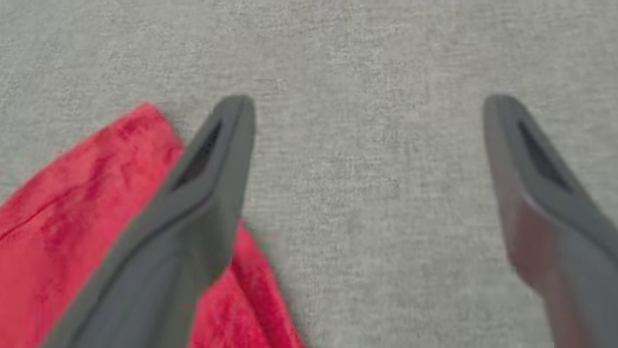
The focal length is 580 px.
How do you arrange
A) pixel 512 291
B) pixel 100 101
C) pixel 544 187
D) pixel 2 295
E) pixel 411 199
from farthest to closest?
pixel 100 101, pixel 2 295, pixel 411 199, pixel 512 291, pixel 544 187

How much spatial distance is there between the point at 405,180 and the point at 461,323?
5.3 cm

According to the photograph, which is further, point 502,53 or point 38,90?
point 38,90

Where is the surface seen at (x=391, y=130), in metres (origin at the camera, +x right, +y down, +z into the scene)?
(0.032, -0.017, 0.225)

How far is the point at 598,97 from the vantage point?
21.0 centimetres

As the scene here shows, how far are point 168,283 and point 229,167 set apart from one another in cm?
2.3

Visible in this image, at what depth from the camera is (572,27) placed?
0.228 m

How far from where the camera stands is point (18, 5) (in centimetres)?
33.3

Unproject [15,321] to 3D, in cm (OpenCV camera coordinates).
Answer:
(-10.6, 5.2, 22.8)

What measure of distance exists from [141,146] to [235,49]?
6.2cm

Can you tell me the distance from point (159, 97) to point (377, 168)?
109 millimetres

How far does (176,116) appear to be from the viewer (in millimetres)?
257

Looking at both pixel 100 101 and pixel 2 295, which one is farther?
pixel 100 101

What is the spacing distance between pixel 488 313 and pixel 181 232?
0.446 feet

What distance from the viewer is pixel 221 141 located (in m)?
0.096

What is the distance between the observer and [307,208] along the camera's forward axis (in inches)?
8.66

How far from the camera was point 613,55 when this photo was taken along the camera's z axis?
0.712 ft

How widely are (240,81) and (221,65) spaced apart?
0.048 feet

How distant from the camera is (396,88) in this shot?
0.234 metres

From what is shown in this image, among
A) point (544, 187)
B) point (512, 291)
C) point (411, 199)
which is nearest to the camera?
point (544, 187)

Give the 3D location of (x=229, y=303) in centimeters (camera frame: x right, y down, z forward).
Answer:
(-2.6, 4.2, 20.3)

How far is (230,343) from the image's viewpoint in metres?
0.199

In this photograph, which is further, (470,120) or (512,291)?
(470,120)
